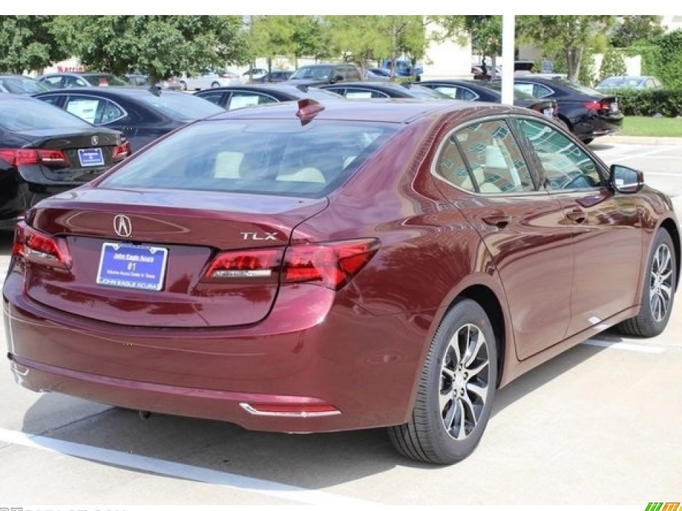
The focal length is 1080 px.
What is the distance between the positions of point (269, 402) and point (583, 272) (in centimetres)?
226

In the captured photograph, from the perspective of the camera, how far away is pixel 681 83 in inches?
1606

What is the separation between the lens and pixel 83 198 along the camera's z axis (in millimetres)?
4587

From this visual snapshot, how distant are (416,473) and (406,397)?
47 centimetres

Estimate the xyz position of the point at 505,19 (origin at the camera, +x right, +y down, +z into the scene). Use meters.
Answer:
(1.94, -2.79, 12.69)

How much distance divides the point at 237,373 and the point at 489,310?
4.51 feet

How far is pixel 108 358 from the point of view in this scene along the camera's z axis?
4235 mm

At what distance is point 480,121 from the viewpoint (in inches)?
208

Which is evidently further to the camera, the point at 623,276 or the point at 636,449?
the point at 623,276

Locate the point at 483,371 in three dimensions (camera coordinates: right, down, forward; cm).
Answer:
(64, 52, 479)

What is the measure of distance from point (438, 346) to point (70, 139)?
252 inches

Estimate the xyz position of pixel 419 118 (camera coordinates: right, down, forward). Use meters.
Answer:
(0.36, -0.63, 4.98)

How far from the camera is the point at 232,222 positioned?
4.08 m

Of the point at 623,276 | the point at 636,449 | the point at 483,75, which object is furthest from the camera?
the point at 483,75

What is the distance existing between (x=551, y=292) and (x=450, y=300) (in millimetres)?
1052

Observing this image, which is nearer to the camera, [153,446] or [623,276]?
[153,446]

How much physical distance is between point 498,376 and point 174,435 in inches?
60.3

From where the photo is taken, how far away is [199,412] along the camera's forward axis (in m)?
4.12

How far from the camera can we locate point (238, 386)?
4.04 m

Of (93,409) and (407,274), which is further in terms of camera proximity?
(93,409)

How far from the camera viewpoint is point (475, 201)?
4.88 metres

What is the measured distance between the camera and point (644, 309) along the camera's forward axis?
6533mm

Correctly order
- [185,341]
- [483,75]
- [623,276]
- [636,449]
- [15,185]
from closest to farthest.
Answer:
[185,341], [636,449], [623,276], [15,185], [483,75]
